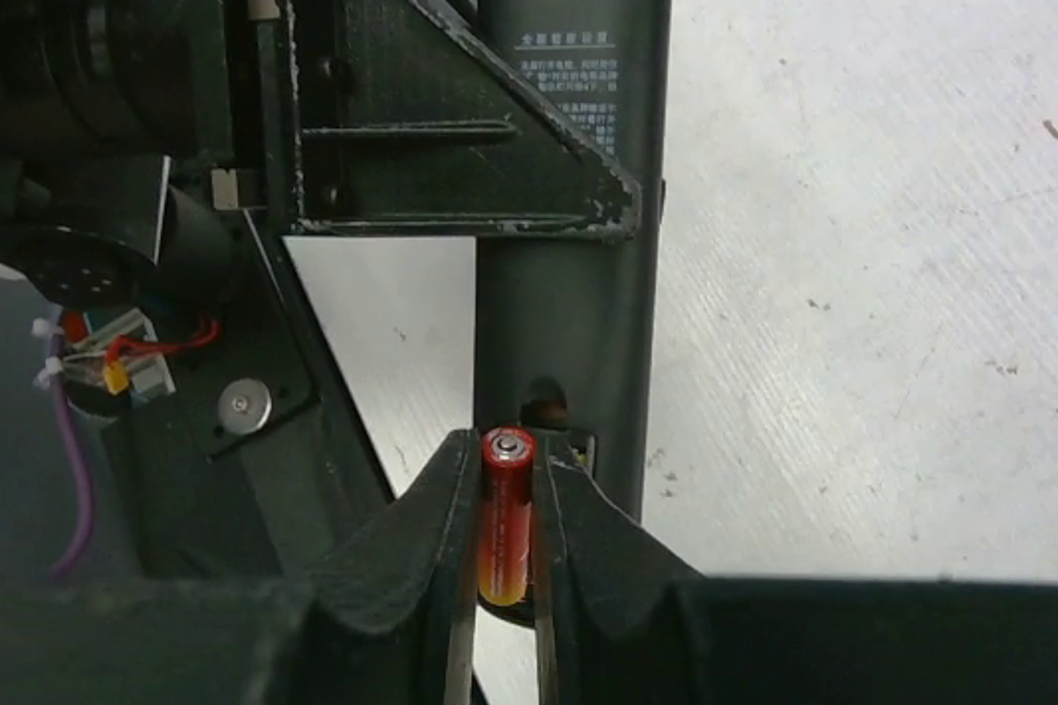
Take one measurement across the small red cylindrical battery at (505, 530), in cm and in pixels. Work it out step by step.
Physical size ≈ 3.3 cm
Edges: (503, 607), (509, 427)
Size in the image = √((509 - 503)² + (607 - 427)²) = 180 px
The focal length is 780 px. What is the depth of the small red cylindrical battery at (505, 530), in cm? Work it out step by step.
Depth = focal length × physical size / size in the image = 780 × 3.3 / 180 = 14.3 cm
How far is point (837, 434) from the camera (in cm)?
33.7
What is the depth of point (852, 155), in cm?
36.5
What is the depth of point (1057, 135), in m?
0.346
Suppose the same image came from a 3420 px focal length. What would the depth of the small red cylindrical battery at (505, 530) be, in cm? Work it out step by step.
Depth = focal length × physical size / size in the image = 3420 × 3.3 / 180 = 62.7 cm
